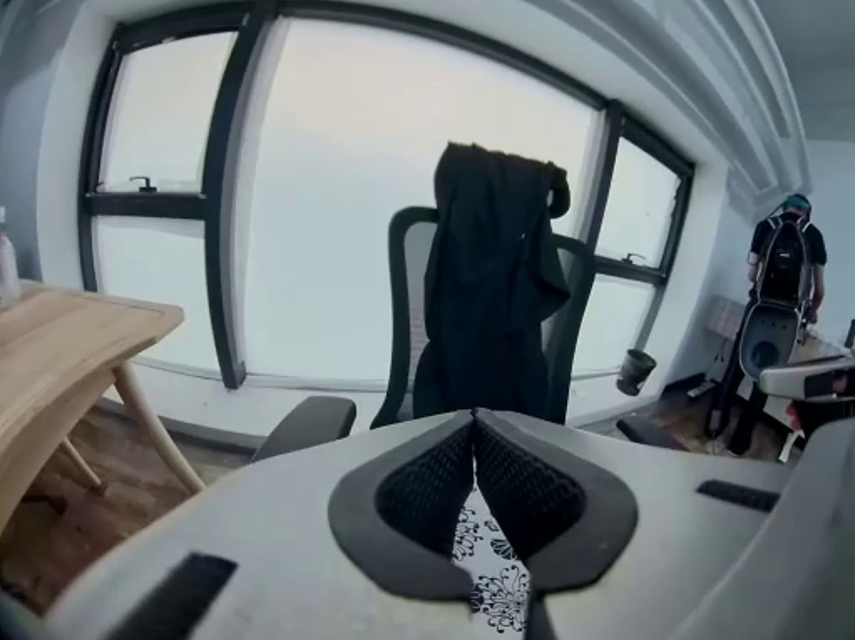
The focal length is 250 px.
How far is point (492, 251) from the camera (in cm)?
52.4
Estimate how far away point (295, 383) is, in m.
0.93
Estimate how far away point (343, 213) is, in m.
0.85
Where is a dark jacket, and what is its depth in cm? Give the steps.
Location: (496, 278)
Endpoints: (426, 279), (568, 293)
Size in pixels = sqrt((568 - 426)^2 + (293 - 279)^2) = 143 px
Actual size ≈ 31.3 cm
Distance from the camera = focal length * actual size / size in pixels = 250 * 31.3 / 143 = 54.7 cm
